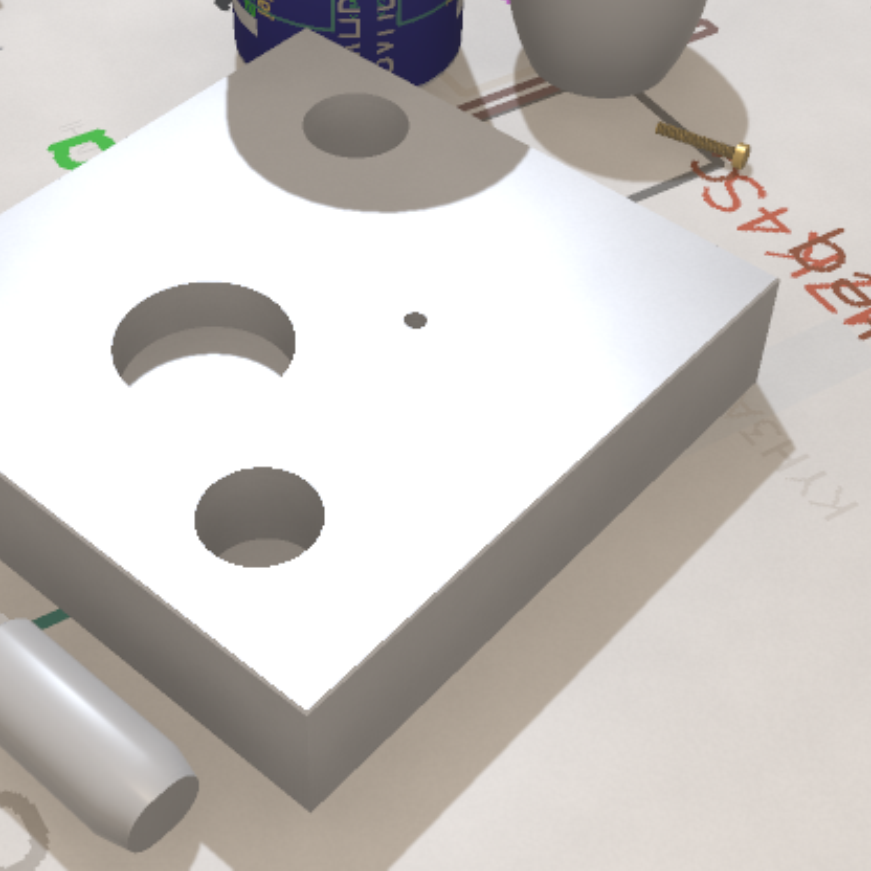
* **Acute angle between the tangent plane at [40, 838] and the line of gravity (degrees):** 90°
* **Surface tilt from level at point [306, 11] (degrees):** 90°
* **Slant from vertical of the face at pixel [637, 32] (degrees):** 8°
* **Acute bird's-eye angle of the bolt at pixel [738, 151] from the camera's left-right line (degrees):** 29°
